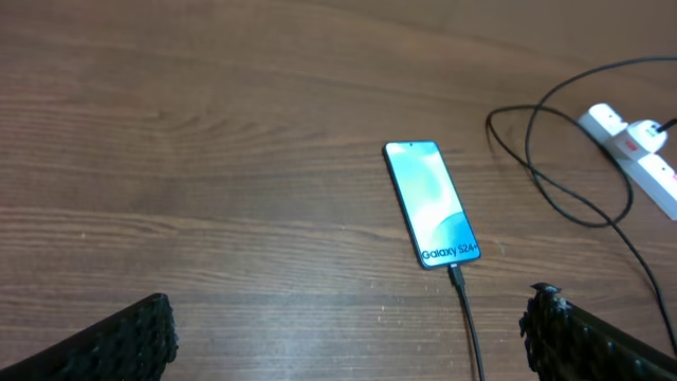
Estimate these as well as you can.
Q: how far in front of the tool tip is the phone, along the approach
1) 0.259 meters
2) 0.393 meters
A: 1) 0.259 meters
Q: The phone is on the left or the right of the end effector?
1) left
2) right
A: 2) right
